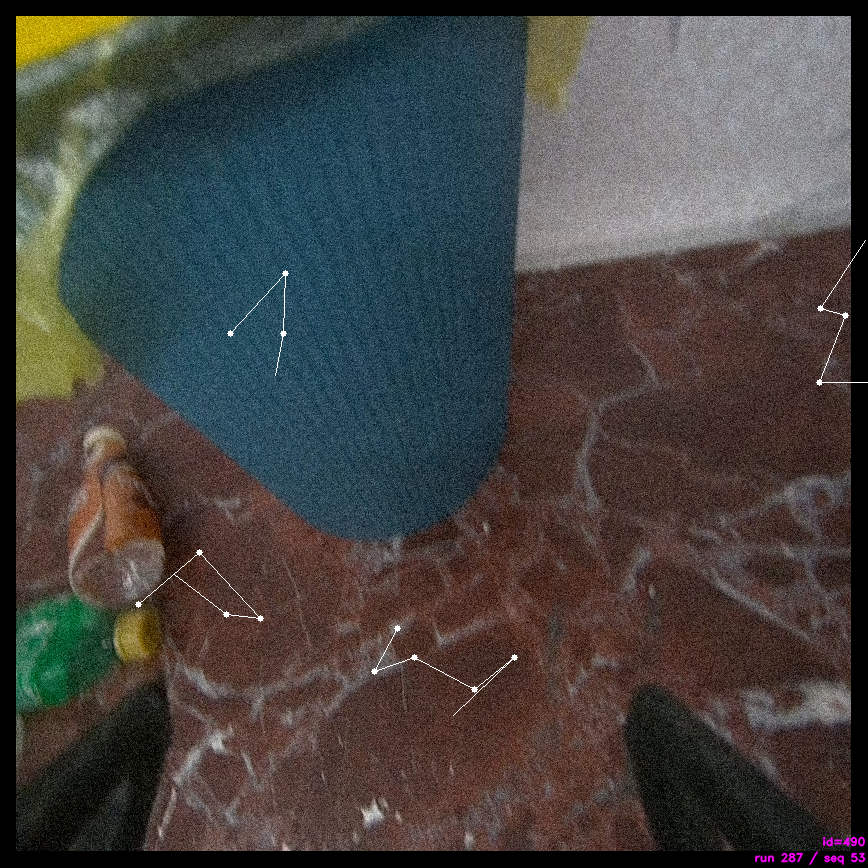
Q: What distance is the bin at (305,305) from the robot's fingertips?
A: 11.1cm, roughly.
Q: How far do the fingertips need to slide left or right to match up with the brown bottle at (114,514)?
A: I'd say 19.2cm left.
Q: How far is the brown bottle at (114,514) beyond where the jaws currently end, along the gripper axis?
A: The brown bottle at (114,514) is 21.4cm ahead.
